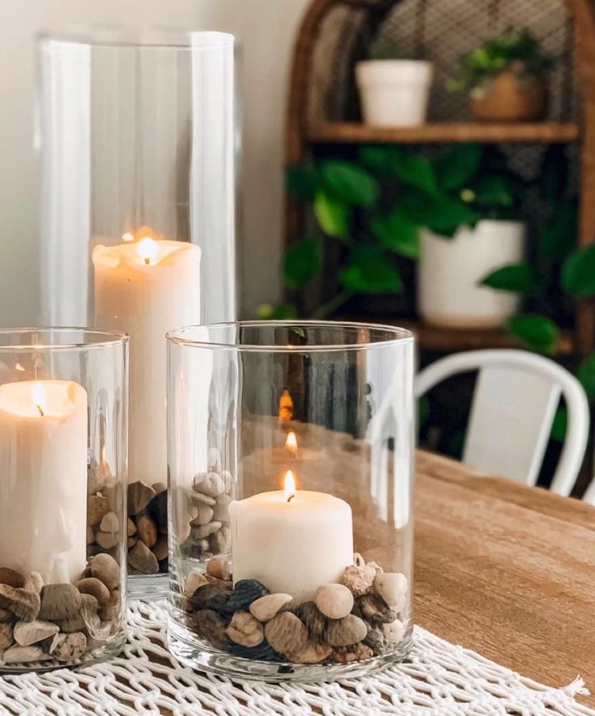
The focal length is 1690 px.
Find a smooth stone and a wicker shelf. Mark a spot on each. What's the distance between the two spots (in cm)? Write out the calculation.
Smooth stone: at (244, 595), depth ≈ 114.9 cm
Wicker shelf: at (445, 132), depth ≈ 248.1 cm
Gap in the image plane ≈ 55.6 cm
Depth gap = 248.1 - 114.9 = 133.2 cm
Distance = √(gap in the image plane² + depth gap²) = √(55.6² + 133.2²) = 144.3 cm
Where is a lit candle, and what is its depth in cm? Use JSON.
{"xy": [146, 317], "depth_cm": 125.3}
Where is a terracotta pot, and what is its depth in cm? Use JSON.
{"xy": [511, 99], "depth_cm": 249.0}
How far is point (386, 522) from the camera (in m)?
1.179
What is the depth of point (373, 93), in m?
2.538
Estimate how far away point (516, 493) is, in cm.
153.0
